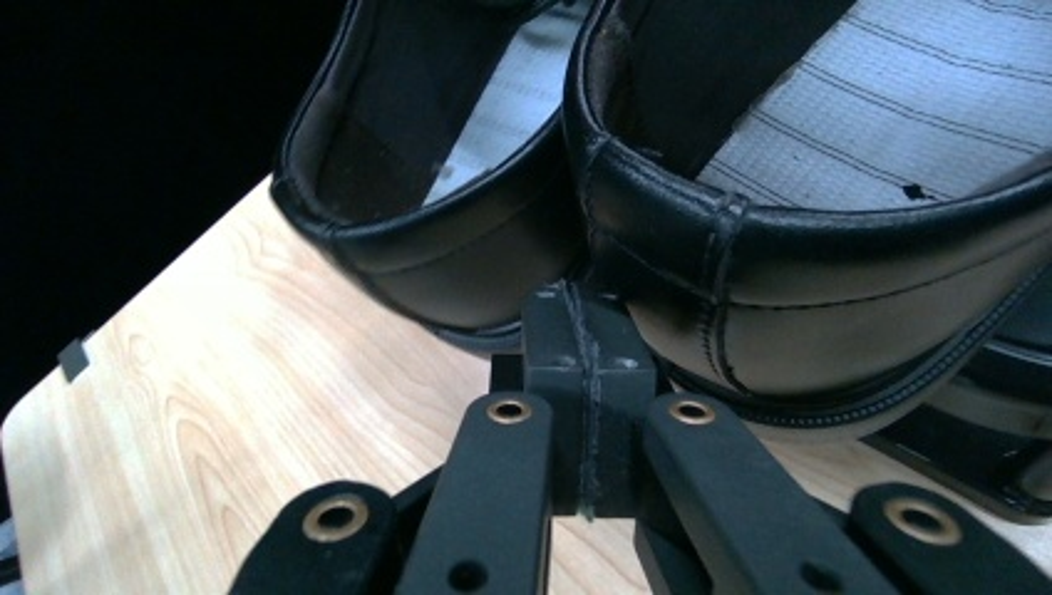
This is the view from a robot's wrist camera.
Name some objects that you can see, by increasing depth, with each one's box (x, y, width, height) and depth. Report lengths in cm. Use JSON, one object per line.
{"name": "black plastic part", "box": [231, 481, 166, 114], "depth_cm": 6.1}
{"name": "black plastic part", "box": [643, 394, 250, 199], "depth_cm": 6.3}
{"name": "black plastic part", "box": [851, 483, 201, 112], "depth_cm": 6.4}
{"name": "black plastic part", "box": [397, 394, 156, 201], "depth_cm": 6.5}
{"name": "black plastic part", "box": [524, 283, 136, 235], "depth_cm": 10.4}
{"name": "black plastic part", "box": [866, 407, 186, 116], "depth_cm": 18.8}
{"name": "black plastic part", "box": [57, 340, 32, 42], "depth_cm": 44.7}

